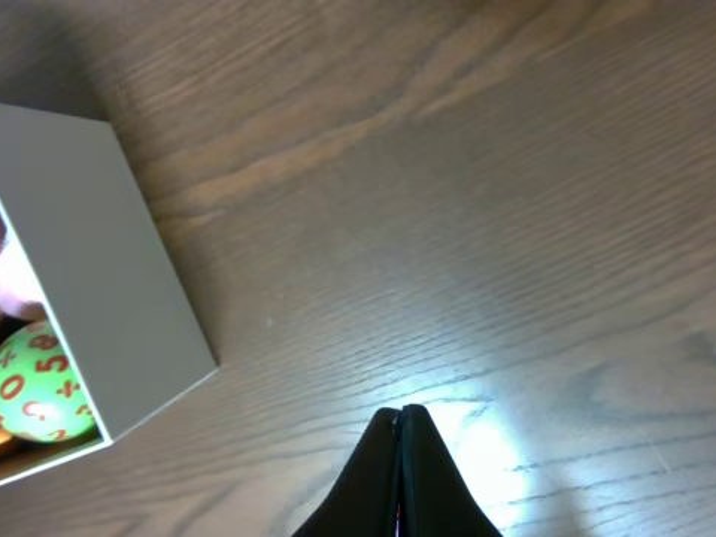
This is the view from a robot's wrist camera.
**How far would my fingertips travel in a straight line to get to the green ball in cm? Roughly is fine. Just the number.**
25

